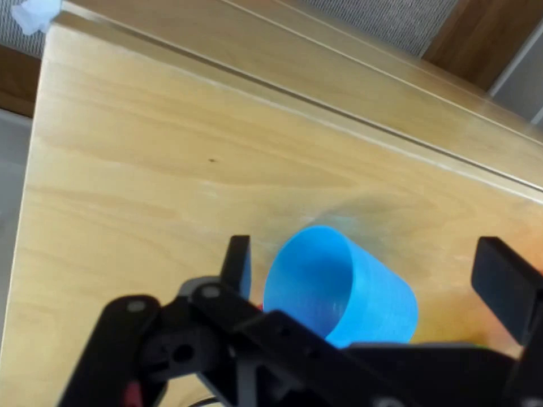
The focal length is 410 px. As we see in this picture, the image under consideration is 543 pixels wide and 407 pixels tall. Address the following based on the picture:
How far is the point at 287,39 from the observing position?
0.41 metres

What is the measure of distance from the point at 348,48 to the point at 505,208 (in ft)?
1.10

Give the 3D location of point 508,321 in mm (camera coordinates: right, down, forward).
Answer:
(77, 38, 133)

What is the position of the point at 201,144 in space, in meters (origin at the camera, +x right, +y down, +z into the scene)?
(-0.038, -0.032, 0.227)

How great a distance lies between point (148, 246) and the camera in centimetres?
26.4

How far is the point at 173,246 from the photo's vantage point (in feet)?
0.88

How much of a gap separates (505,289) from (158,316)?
0.360 feet

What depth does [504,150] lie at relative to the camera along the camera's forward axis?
1.324 ft

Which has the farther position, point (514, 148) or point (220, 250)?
point (514, 148)

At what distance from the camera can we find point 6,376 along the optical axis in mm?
318

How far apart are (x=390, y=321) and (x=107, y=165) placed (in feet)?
0.57

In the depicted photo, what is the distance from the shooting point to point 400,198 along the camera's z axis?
0.895ft

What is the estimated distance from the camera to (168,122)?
217 millimetres

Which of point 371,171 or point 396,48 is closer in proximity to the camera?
point 371,171

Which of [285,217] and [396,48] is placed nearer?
[285,217]

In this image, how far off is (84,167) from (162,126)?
0.158 feet

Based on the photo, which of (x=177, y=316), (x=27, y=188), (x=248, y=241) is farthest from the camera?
(x=27, y=188)

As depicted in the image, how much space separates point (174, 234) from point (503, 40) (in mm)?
1001

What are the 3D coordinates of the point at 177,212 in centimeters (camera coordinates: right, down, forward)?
(-5.7, 0.6, 25.2)

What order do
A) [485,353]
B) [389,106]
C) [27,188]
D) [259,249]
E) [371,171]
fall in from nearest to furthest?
[485,353] < [27,188] < [371,171] < [259,249] < [389,106]

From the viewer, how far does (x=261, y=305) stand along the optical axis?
0.31 metres

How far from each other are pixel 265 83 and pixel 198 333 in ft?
0.55

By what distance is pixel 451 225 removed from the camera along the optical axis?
0.29 m
